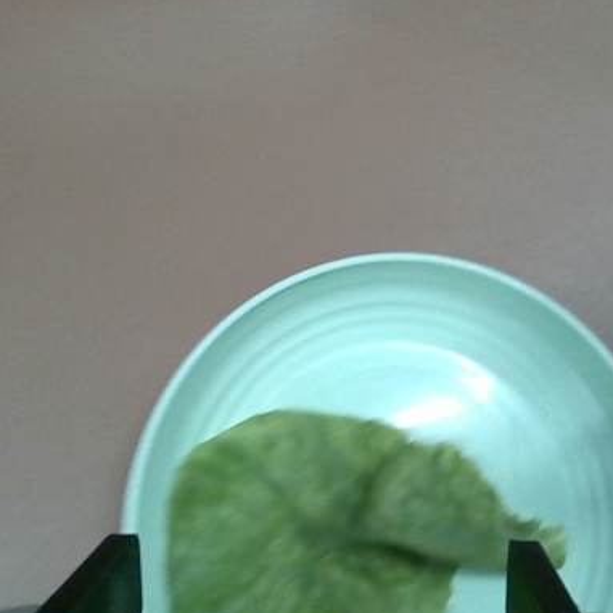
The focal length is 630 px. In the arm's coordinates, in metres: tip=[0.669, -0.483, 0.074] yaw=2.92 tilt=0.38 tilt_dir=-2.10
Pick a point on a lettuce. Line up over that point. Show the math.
Lettuce: pixel (325, 578)
Spot straight below the gripper: (315, 552)
Error right in the picture ≈ 0.003 m
Error up in the picture ≈ -0.010 m
Picture right, in the arm's axes = (cos(yaw), sin(yaw)) = (cos(2.92), sin(2.92)) = (-0.976, 0.220)
Picture up, in the arm's axes = (-sin(yaw), cos(yaw)) = (-0.220, -0.976)
Move = error right × picture right + error up × picture up = 0.003 × (-0.976, 0.220) + (-0.010) × (-0.220, -0.976) = (-0.001, 0.010) m
Target = tip + move = (0.669, -0.483) + (-0.001, 0.010) = (0.668, -0.473) m
Length of the move = √((-0.001)² + 0.010²) = 0.010 m
Lined up before moving (within 0.02 m)? 0.010 < 0.02, so yes
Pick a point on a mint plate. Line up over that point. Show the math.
Mint plate: pixel (570, 377)
Spot straight below the gripper: (315, 552)
Error right in the picture ≈ 0.101 m
Error up in the picture ≈ 0.064 m
Picture right, in the arm's axes = (cos(yaw), sin(yaw)) = (cos(2.92), sin(2.92)) = (-0.976, 0.220)
Picture up, in the arm's axes = (-sin(yaw), cos(yaw)) = (-0.220, -0.976)
Move = error right × picture right + error up × picture up = 0.101 × (-0.976, 0.220) + 0.064 × (-0.220, -0.976) = (-0.113, -0.040) m
Target = tip + move = (0.669, -0.483) + (-0.113, -0.040) = (0.556, -0.523) m
Length of the move = √((-0.113)² + (-0.040)²) = 0.120 m
Lined up before moving (within 0.02 m)? 0.120 ≥ 0.02, so no
